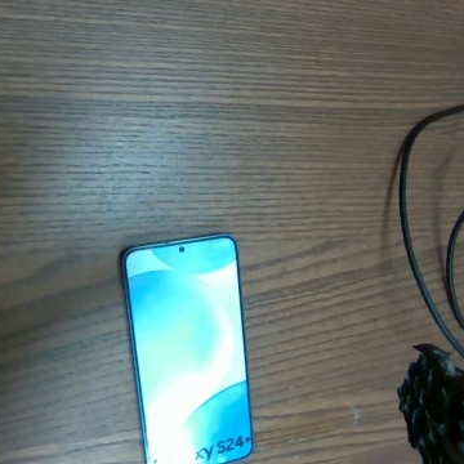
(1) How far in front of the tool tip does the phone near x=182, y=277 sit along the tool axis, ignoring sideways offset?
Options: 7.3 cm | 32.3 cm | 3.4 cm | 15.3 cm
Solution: 15.3 cm
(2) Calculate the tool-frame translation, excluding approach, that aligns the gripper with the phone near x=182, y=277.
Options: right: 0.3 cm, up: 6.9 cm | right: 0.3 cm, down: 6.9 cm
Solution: right: 0.3 cm, down: 6.9 cm
